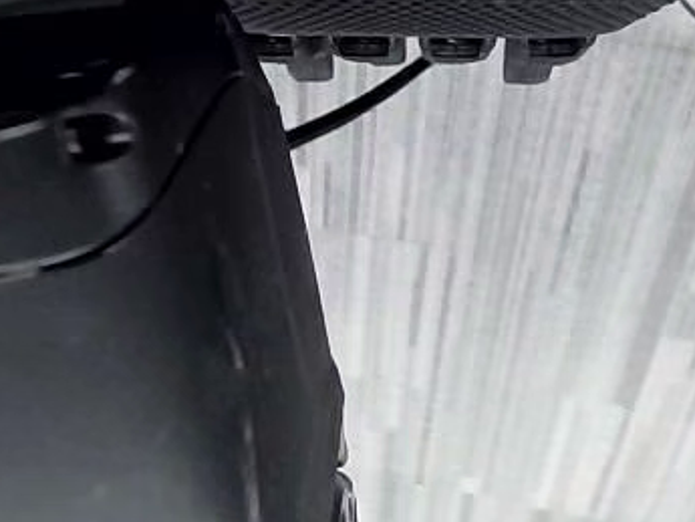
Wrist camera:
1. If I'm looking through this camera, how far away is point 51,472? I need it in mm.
Point 51,472 sits about 63 millimetres away.
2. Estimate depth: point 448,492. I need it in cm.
About 111.0 centimetres.
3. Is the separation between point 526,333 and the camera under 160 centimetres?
Yes.
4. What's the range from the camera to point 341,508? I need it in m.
Approximately 0.098 metres.
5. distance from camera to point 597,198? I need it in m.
Around 0.714 metres.
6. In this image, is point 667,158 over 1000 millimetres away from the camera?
No.
